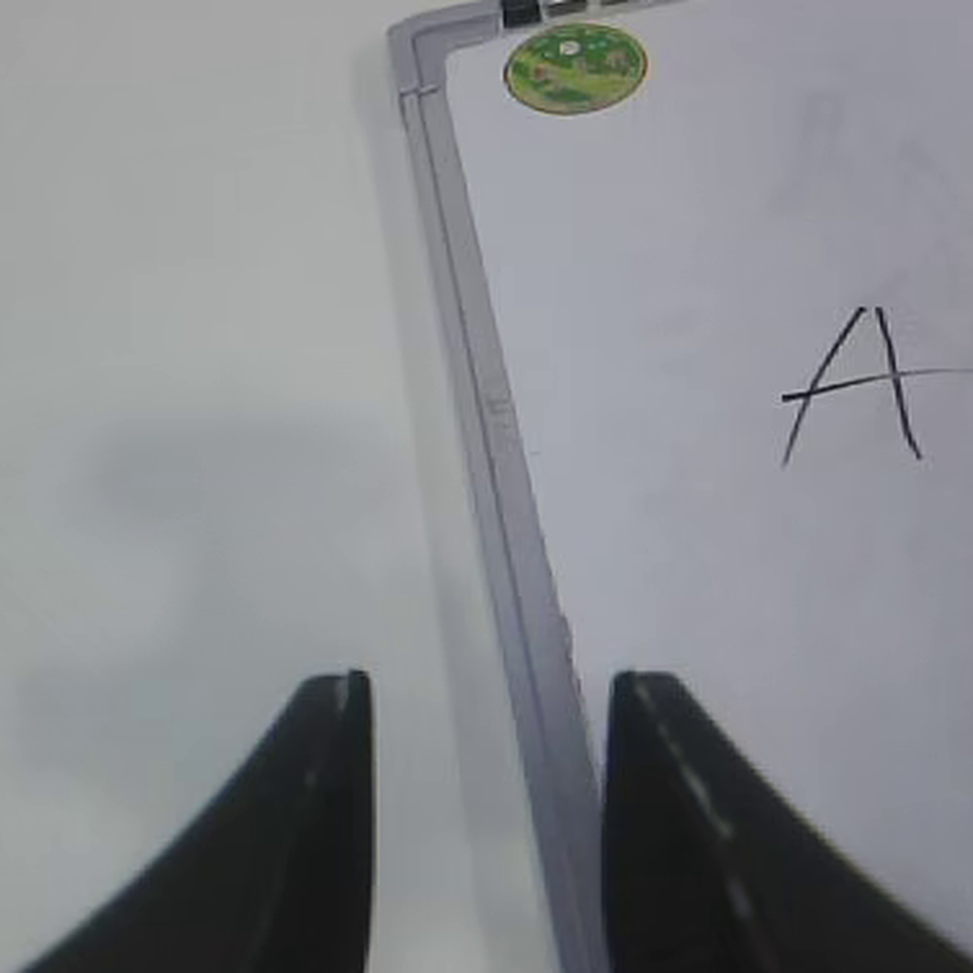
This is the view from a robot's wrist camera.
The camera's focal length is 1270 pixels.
Question: In gripper-forward terms, how far away is the round green sticker at (571, 65) from the tips? No need to be exact.
Answer: I'd say 16 inches.

Question: Can you confirm the jaws are lined up with the round green sticker at (571, 65) to within 0.8 inches? (Y/N)
Answer: N

